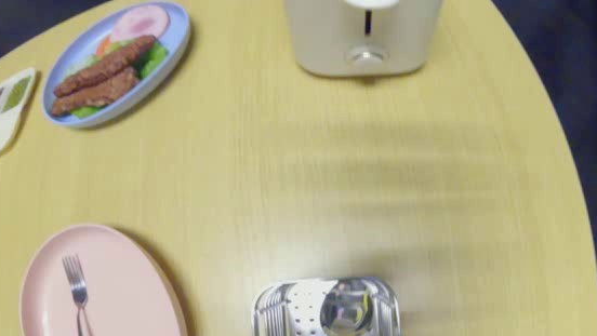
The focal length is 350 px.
Report the point-to-point distance between the oval pink plate at (103,325) and the light wooden worktop at (330,179). Roughly is fine. -> Best guess: 25 cm.
closer one? the perforated wall at (307,335) / the light wooden worktop at (330,179) -> The closer one is the perforated wall.
How far is the spot at (181,165) away from the perforated wall at (307,335)? Roughly is fine. -> roughly 20 cm
So how far away from us is the oval pink plate at (103,325) in this picture? Roughly is fine. -> The camera is 25 cm from the oval pink plate at (103,325).
How far from the camera would you say the spot at (47,189) is? Roughly is fine. -> Close to 32 cm.
How much is the distance from the spot at (283,25) to the spot at (51,187)? Roughly is fine. -> Around 33 cm, point to point.
